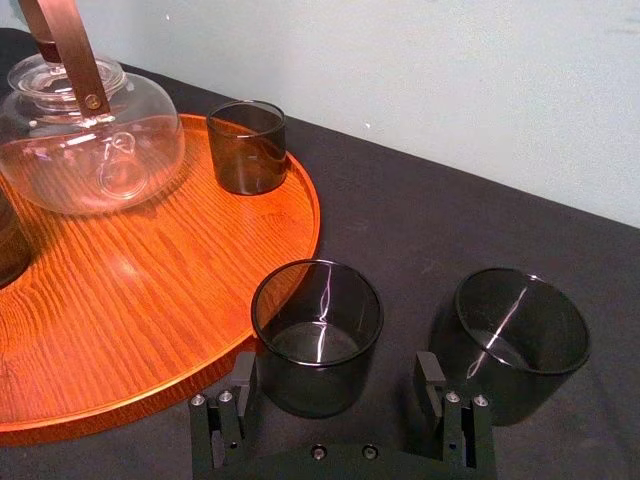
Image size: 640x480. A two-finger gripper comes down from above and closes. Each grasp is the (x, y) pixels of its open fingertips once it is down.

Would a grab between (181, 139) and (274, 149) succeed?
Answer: No

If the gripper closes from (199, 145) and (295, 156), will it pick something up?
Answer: Yes

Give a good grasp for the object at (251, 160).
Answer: [[198, 151], [297, 146]]

